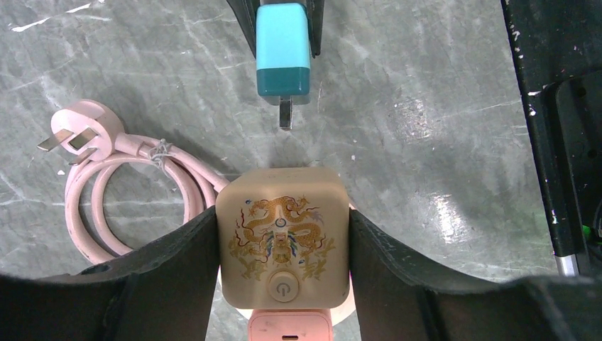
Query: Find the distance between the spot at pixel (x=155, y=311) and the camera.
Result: About 0.066 m.
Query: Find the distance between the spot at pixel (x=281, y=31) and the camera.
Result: About 0.148 m.
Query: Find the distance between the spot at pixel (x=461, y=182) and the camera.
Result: About 0.210 m.
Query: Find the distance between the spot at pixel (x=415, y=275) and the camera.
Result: About 0.067 m.
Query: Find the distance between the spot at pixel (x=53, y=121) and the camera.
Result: About 0.180 m.
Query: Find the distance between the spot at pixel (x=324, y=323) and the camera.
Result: About 0.135 m.
